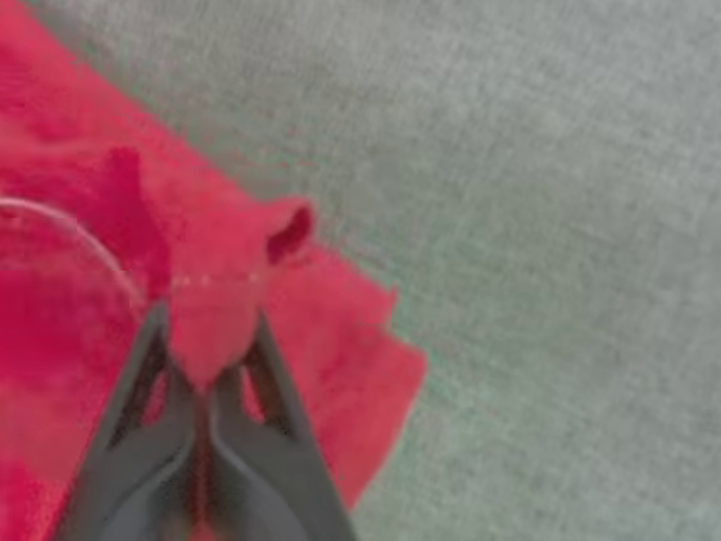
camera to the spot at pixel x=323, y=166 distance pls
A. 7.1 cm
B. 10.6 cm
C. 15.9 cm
C.
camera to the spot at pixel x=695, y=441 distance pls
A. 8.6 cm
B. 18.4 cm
B.
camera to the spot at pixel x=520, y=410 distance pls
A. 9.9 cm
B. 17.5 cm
B.
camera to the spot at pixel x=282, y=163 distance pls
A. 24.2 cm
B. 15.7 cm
B.
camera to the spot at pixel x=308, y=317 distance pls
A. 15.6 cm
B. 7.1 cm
A.
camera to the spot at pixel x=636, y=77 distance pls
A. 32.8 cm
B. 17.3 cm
B.
